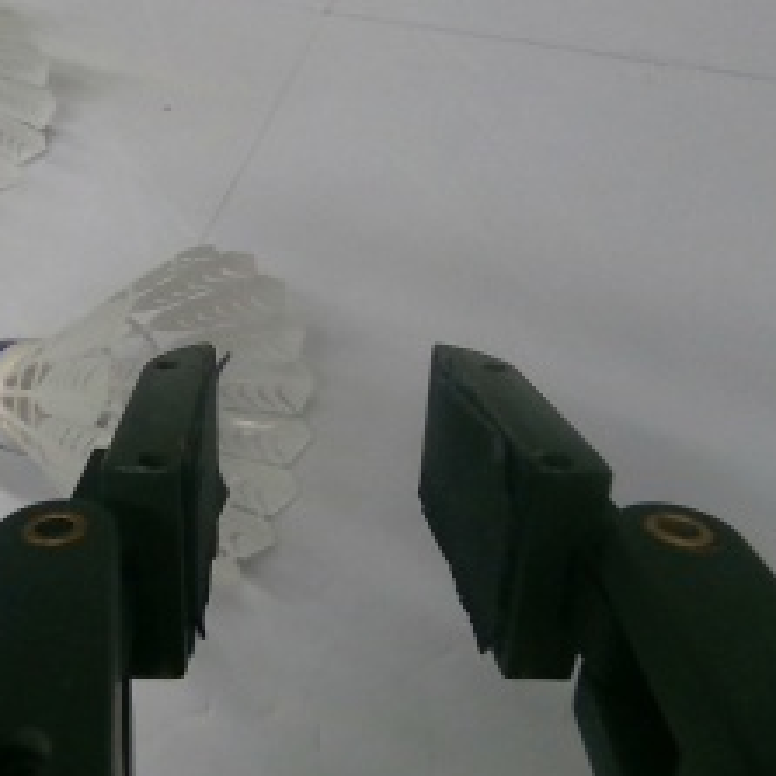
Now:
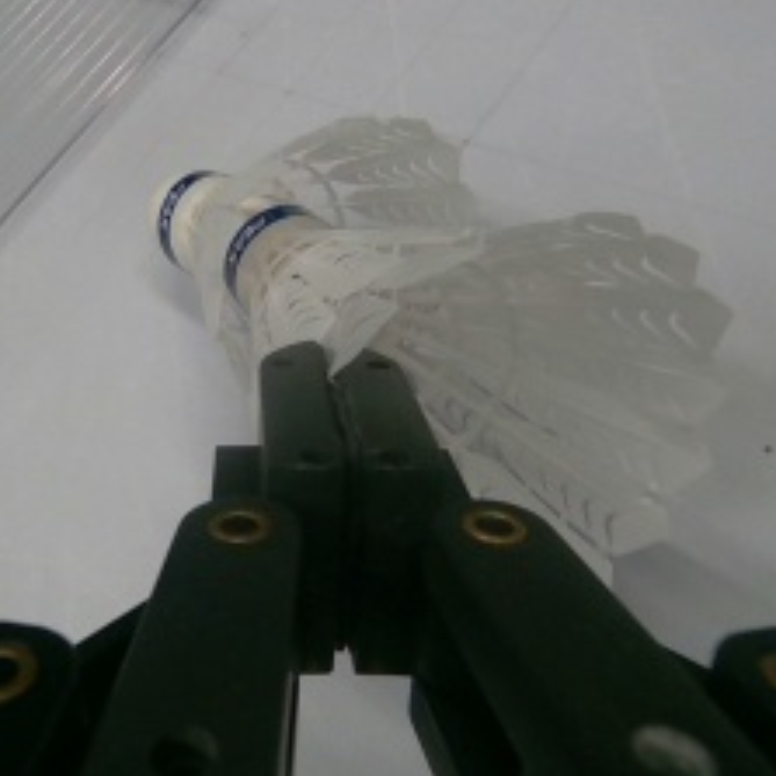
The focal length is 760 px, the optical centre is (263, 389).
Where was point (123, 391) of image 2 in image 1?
out of view
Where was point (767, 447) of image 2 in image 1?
[164, 111]
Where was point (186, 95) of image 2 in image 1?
out of view
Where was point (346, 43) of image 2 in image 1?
out of view
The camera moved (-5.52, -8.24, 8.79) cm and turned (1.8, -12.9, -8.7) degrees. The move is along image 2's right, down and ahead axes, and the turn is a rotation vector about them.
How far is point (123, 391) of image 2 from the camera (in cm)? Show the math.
Match in image 1: out of view, so can't triangulate
Depth by eye ≈ 19.1 cm
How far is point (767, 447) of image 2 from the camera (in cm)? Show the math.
Match in image 1: (164, 111)
Lens distortion: small
Corrected for the turn = (164, 111) rotated by (-1.8, 12.9, 8.7) degrees = (376, 139)
Parallax in x = 376 − 767 = -391 px
Pixels from centre = 376 − 263 = 113 px
Depth = (focal length × move right − pixels from centre × move ahead) ÷ parallax = (760 × (-5.52) − 113 × 8.79) ÷ (-391) = (-4195.2 − 993.27) ÷ (-391) = -5188.47 ÷ (-391) = 13.3 cm
